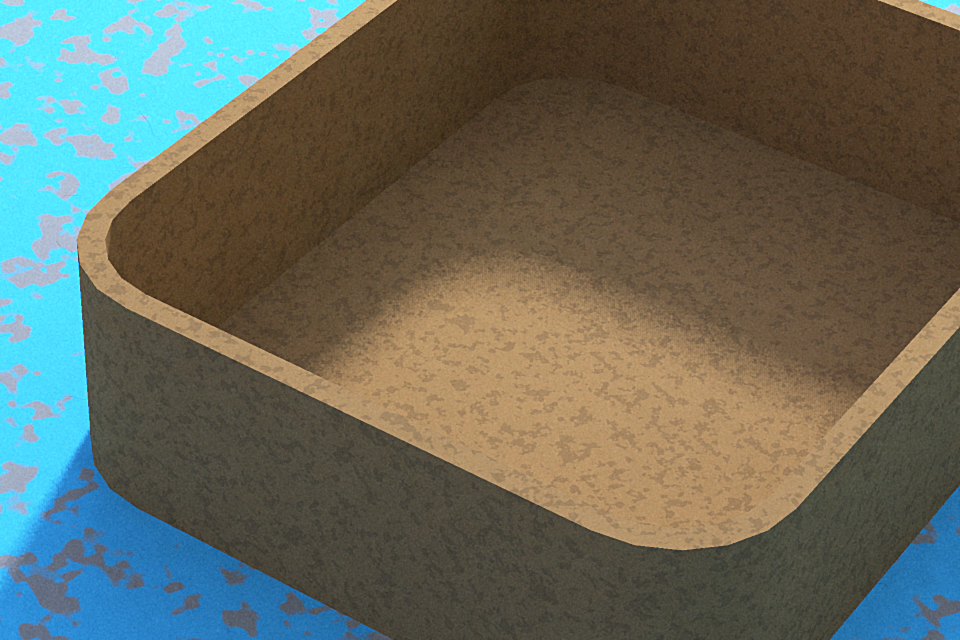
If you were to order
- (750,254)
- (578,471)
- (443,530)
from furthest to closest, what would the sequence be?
(750,254)
(578,471)
(443,530)

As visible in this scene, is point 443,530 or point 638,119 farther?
point 638,119

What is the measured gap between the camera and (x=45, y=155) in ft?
3.013

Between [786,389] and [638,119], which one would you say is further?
[638,119]

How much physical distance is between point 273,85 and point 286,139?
19 mm

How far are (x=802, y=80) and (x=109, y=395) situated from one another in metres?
0.251

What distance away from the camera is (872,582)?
777 millimetres

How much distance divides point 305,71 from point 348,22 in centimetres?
2.7

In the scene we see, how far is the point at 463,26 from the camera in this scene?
2.976ft

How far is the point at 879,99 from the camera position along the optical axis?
0.893 m

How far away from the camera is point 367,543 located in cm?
74.5

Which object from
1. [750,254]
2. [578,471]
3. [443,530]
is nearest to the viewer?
[443,530]

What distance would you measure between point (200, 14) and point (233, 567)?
0.866 ft

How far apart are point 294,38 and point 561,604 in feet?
1.034

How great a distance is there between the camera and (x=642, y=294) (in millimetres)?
868

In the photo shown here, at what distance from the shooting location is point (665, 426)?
2.700ft

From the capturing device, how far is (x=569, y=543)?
700 millimetres

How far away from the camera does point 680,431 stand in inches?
32.34

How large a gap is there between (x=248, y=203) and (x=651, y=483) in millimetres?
140

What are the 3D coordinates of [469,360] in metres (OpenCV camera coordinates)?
(-0.003, 0.011, 0.843)

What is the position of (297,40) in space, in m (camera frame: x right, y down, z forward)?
(-0.060, -0.091, 0.972)

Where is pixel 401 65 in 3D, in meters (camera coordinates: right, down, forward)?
(-0.023, -0.076, 0.884)

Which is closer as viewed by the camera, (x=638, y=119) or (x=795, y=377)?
(x=795, y=377)
